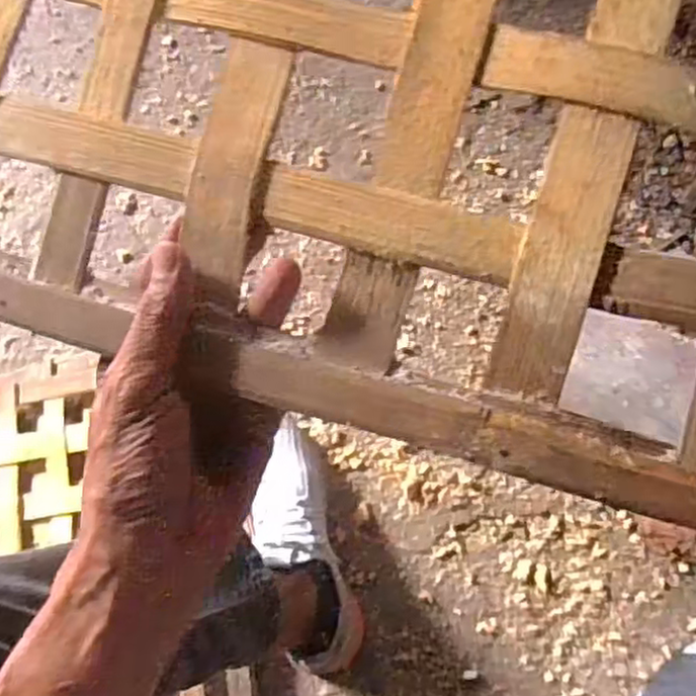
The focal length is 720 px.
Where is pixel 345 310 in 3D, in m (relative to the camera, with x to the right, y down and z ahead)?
(-0.001, -0.016, 0.303)

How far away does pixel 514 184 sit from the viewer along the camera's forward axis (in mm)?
287

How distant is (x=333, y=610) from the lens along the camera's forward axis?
2.383 ft

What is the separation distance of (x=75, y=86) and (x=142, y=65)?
34 millimetres

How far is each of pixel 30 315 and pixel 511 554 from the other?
0.62 meters

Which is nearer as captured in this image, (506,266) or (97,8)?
(506,266)

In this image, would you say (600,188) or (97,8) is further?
(97,8)

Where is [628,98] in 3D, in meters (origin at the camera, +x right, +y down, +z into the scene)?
(0.108, -0.095, 0.275)

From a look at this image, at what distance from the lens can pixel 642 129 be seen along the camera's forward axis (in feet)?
0.90

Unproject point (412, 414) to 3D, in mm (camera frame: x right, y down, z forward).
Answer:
(26, 26, 283)

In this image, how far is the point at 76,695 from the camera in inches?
11.87

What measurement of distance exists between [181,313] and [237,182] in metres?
0.06

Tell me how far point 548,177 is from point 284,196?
0.359 ft

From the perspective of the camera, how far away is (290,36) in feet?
1.03

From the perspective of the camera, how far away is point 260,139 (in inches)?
12.33

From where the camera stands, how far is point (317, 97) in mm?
310

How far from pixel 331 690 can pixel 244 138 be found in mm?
655

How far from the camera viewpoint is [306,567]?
2.307 ft

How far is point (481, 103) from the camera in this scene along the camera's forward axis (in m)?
0.29

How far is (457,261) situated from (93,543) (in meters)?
0.19
